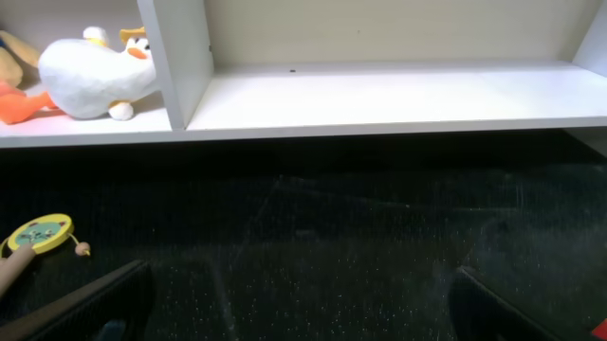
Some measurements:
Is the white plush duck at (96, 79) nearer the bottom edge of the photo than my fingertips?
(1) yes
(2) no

2

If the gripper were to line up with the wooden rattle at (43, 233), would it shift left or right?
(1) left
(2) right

1

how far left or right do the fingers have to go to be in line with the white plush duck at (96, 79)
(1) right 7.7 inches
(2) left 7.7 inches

2

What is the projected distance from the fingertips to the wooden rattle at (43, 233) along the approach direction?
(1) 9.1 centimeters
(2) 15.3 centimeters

2

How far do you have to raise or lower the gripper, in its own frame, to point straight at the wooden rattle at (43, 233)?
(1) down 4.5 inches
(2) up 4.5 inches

1

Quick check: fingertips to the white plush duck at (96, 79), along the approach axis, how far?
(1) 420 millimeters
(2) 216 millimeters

2

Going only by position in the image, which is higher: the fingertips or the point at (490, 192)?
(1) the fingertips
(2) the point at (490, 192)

2

